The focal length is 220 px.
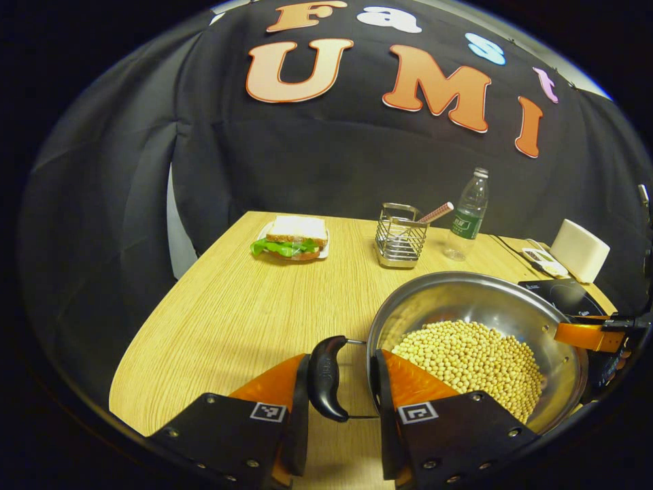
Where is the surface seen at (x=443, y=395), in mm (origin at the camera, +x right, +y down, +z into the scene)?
(54, 82, 68)

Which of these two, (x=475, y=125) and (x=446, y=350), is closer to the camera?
(x=446, y=350)

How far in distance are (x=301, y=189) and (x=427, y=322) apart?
1.840 feet

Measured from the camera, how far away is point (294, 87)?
0.47m

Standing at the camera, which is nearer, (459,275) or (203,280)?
(459,275)

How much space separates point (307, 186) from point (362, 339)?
545mm

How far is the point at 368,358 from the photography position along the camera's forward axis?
0.413ft

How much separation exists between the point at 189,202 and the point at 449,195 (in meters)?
0.84

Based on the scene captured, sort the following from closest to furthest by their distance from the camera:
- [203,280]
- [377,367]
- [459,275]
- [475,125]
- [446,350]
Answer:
[377,367], [446,350], [459,275], [203,280], [475,125]

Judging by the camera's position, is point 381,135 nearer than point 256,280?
No

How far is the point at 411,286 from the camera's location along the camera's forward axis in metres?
0.21

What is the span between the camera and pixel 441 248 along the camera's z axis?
1.543 feet

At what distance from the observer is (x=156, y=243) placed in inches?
20.04

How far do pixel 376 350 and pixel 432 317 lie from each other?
135 mm

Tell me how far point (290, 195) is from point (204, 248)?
369 mm

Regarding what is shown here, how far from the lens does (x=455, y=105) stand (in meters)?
0.44

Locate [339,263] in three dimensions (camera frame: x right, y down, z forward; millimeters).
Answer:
(22, 36, 378)

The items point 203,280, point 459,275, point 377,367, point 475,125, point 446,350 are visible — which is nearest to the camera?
point 377,367

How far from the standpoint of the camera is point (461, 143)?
1.666ft

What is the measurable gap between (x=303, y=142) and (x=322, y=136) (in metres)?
0.06

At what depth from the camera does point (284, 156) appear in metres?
0.60

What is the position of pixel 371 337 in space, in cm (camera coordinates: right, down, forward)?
(3.3, 7.8, 14.7)

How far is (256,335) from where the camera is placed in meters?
0.21
